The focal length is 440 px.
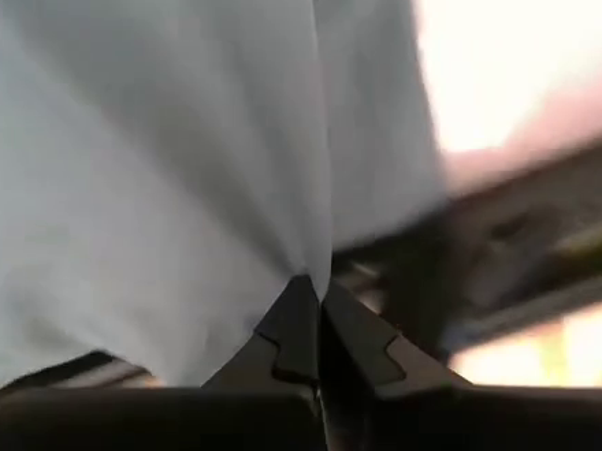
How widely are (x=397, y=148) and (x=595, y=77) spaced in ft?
0.23

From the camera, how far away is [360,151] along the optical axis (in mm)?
159

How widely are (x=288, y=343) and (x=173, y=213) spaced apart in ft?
0.34

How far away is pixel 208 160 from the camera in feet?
0.49

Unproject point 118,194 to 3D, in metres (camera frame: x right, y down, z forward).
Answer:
(-0.066, -0.011, 0.154)

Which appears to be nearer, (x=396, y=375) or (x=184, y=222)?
(x=396, y=375)

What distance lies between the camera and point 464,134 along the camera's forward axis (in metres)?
0.16

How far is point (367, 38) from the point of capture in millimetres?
138

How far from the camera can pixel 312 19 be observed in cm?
12.7

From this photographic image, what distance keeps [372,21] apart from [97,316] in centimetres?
15.5

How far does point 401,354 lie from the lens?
0.07 m

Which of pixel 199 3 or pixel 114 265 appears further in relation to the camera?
pixel 114 265

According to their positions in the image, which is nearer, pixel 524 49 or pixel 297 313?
pixel 297 313

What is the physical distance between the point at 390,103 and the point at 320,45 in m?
0.03

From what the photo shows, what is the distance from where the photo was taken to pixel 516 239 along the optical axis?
0.17 meters

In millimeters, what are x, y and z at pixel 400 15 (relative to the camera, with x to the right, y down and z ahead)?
(30, -63, 135)

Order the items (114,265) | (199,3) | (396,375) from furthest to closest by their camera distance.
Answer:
(114,265) > (199,3) > (396,375)

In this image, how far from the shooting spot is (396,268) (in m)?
0.18

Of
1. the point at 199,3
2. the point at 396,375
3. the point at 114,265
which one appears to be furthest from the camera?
the point at 114,265

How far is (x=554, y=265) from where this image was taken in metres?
0.18

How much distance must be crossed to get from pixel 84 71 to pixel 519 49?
0.14 metres

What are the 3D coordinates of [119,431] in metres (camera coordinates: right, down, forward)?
(-0.014, 0.016, 0.034)
